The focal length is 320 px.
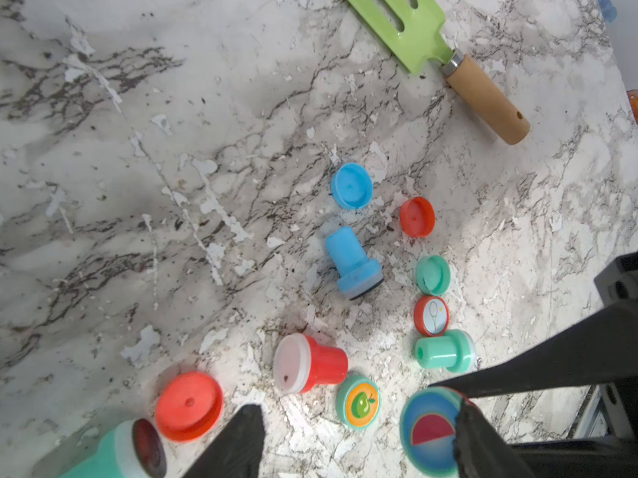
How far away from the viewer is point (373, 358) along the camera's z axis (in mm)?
197

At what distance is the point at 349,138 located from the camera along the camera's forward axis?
205mm

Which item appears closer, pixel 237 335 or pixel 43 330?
pixel 43 330

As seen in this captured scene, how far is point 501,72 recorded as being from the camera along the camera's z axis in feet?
0.938

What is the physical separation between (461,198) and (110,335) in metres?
0.234

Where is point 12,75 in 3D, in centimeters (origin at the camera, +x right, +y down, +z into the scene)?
(-12.0, -6.1, 14.1)

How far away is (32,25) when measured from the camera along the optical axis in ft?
0.477

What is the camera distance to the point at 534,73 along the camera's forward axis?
1.023 feet

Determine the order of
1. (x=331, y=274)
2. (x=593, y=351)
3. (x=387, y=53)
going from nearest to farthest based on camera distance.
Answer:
1. (x=593, y=351)
2. (x=331, y=274)
3. (x=387, y=53)

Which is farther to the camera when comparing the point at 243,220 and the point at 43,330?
the point at 243,220

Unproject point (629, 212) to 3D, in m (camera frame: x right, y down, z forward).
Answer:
(0.419, -0.034, 0.385)

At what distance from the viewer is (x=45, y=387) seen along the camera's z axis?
136 millimetres

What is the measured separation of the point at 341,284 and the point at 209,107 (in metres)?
0.111

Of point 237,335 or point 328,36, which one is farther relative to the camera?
point 328,36

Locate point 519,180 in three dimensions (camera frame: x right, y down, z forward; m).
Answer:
(0.191, -0.052, 0.282)

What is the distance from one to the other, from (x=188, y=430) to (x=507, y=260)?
10.14 inches

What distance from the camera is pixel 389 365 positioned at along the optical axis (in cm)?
20.2

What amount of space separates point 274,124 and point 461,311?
0.181m

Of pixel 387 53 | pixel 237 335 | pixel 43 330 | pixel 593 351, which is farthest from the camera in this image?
pixel 387 53

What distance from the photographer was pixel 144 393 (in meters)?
0.149

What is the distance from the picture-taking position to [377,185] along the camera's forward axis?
0.210 meters

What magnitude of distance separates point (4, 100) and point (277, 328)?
142mm

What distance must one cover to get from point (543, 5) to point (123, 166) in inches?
17.47
